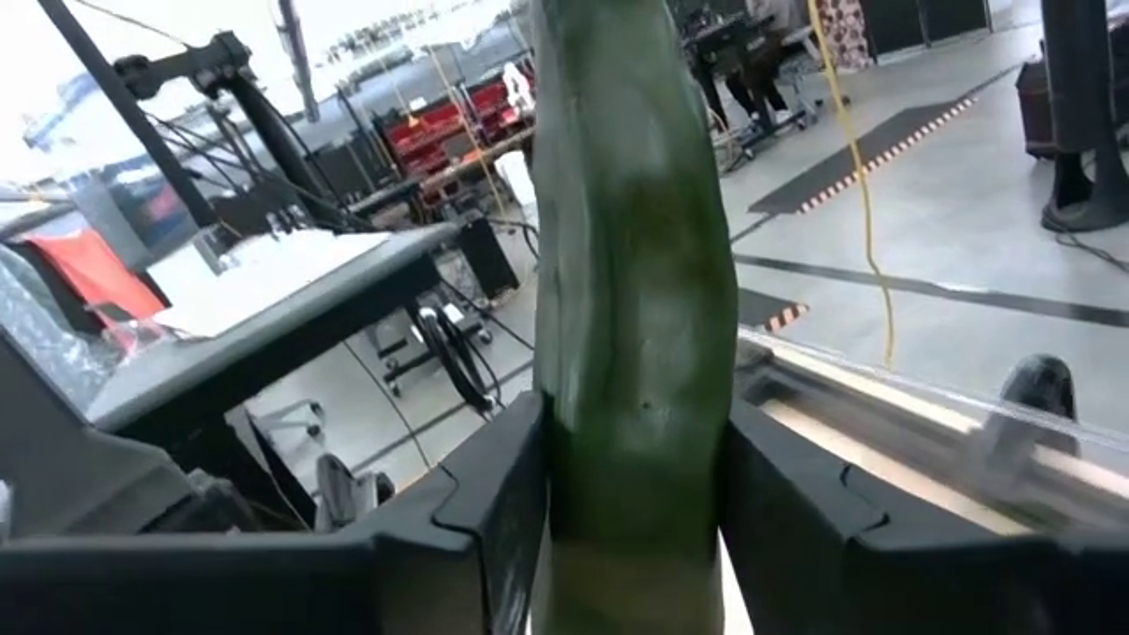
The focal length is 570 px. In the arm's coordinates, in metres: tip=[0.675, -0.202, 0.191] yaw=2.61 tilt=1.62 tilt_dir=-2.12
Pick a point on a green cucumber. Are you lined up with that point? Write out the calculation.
Green cucumber: at (630, 265)
Spot straight below the gripper: (630, 418)
Offset right in the image: about 0.012 m
Offset up in the image: about -0.012 m, after correcting for the viewing angle (in raw pixels, the point is above the landing spot)
Image right, in the arm's axes = (cos(yaw), sin(yaw)) = (cos(2.61), sin(2.61)) = (-0.862, 0.507)
Image up, in the arm's axes = (-sin(yaw), cos(yaw)) = (-0.507, -0.862)
Move = offset right * image right + offset up * image up = 0.012 * (-0.862, 0.507) + (-0.012) * (-0.507, -0.862) = (-0.004, 0.016) m
Target = tip + move = (0.675, -0.202) + (-0.004, 0.016) = (0.671, -0.186) m
Length of the move = sqrt((-0.004)^2 + 0.016^2) = 0.016 m
Lined up (within 0.02 m)? 0.016 < 0.02, so yes
